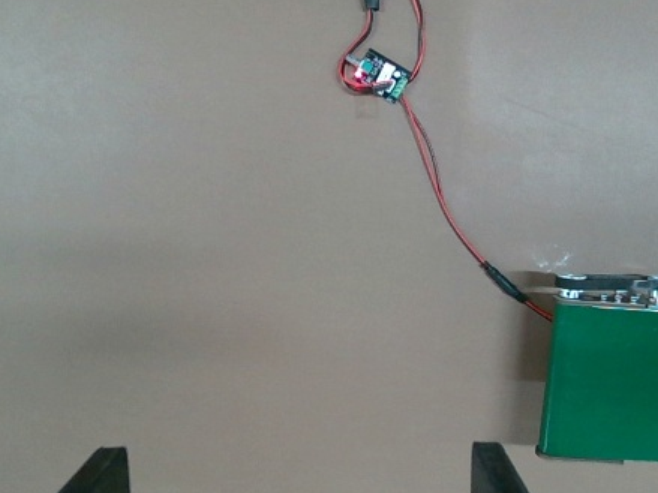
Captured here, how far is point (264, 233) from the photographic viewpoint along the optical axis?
598 millimetres

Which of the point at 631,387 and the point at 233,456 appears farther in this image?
the point at 233,456

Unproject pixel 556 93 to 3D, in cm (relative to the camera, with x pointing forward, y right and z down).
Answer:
(57.4, 22.8, -15.3)

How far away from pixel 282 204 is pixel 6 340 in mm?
326

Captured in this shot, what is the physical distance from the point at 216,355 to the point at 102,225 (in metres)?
0.179

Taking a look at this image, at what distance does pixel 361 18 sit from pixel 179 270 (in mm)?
314

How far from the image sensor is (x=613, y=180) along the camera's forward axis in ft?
1.918

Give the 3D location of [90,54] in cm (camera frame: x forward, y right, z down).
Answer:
(57.5, -23.7, -19.1)

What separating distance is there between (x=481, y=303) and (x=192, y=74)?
376 mm

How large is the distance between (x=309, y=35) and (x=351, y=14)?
1.81 inches

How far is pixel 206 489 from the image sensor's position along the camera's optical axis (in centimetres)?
63.6

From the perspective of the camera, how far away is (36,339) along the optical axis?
61.5 centimetres

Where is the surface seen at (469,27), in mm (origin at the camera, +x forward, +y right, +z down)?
(566, 139, -216)

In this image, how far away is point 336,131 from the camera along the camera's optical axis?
1.910 feet

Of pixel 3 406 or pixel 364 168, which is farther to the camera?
pixel 3 406

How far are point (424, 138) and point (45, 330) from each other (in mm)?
442

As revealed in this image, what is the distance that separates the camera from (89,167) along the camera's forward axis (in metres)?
0.590

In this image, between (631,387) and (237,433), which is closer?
(631,387)

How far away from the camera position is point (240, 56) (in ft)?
1.881

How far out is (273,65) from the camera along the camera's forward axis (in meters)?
0.574

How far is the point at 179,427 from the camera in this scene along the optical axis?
2.056 feet
